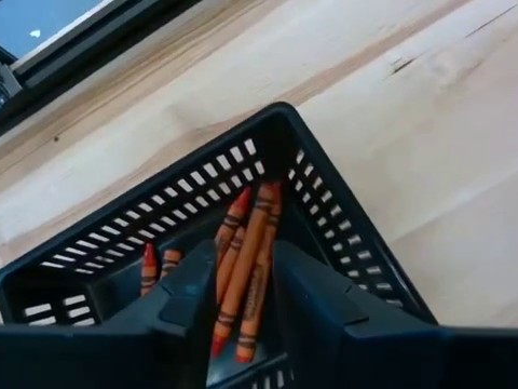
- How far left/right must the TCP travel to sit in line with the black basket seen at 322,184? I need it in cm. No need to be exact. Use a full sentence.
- Seen from the wrist camera, the black basket seen at 322,184 is offset from the fingertips by 3 centimeters right.
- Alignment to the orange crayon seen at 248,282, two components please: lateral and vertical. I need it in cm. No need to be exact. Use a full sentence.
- Pointing the fingers straight at the orange crayon seen at 248,282 calls for a shift of 1 centimeter right and 4 centimeters down.
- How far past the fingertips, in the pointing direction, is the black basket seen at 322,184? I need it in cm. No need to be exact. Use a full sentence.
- The approach depth from the fingertips to the black basket seen at 322,184 is about 4 centimeters.
